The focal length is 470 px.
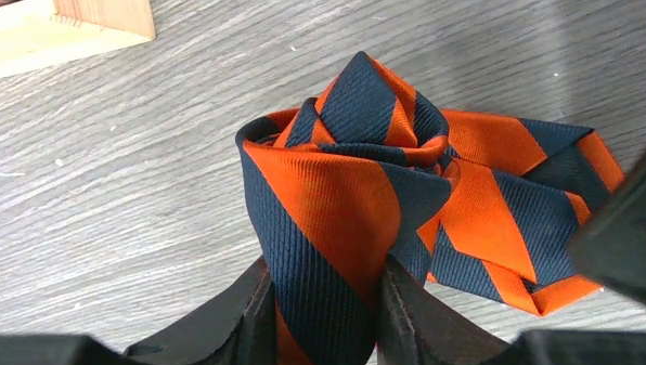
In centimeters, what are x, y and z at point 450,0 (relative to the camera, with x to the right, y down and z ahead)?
(4.5, -6.4, 16.7)

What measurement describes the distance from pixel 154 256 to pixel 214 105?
7.6 centimetres

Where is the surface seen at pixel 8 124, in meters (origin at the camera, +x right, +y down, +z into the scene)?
(-0.153, -0.028, 0.232)

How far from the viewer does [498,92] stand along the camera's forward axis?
0.17 meters

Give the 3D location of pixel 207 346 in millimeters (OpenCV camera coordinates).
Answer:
(-19, 27, 76)

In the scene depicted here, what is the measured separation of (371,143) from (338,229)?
0.080 ft

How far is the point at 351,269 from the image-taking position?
4.37 inches

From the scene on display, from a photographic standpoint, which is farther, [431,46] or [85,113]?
[85,113]

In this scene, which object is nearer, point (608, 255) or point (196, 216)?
point (608, 255)

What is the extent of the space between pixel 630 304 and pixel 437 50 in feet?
0.38

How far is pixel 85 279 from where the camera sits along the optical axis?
0.23 meters

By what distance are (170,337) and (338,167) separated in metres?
0.05

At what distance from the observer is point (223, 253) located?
20.7 cm

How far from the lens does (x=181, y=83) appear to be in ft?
0.66

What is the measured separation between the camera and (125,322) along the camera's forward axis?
228mm

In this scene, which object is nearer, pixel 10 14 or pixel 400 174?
pixel 400 174

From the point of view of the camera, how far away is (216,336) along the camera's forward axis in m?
0.08

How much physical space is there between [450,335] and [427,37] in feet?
0.40

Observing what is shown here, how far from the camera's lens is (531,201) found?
15.9 cm

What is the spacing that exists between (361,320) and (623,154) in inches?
4.40

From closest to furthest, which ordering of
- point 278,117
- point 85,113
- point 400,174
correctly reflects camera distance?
point 400,174 → point 278,117 → point 85,113

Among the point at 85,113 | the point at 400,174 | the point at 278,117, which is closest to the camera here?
the point at 400,174

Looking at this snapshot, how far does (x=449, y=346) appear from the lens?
74 millimetres
